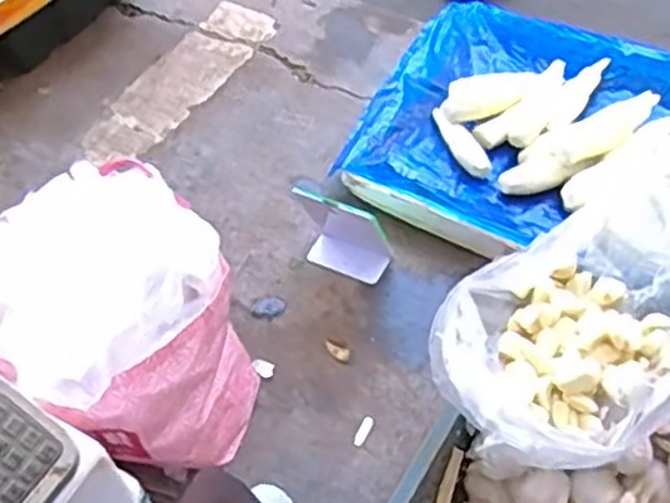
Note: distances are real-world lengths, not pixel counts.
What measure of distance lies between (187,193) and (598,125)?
0.620 metres

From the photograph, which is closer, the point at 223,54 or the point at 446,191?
the point at 446,191

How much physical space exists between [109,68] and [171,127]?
20.6 centimetres

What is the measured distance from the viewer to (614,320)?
727mm

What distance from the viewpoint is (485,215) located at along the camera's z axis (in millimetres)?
1159

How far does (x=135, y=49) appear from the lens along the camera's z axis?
1.502 metres

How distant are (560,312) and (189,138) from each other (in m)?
0.791

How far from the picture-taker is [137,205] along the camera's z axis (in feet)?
2.937

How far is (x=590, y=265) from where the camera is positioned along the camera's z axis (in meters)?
0.777

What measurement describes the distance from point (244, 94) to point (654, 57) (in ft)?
2.171

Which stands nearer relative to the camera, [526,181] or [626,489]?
[626,489]

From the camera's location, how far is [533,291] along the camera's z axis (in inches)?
29.67

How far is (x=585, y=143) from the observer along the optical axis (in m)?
1.177

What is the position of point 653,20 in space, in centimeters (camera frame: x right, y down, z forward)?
(94.2, -68.3, 243.4)

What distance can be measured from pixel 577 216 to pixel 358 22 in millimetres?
854

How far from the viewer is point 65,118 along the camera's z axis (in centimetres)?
138.5

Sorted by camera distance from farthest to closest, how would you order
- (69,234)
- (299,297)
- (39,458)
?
(299,297) > (69,234) > (39,458)

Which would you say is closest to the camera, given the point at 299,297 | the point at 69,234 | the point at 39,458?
the point at 39,458

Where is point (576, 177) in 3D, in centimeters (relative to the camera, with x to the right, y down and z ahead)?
(33.7, -10.3, 114.9)

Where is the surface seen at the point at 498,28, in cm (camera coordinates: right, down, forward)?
(27.1, -37.0, 136.5)

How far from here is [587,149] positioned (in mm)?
1174

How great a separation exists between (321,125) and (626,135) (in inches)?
18.36

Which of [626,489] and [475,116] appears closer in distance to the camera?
[626,489]
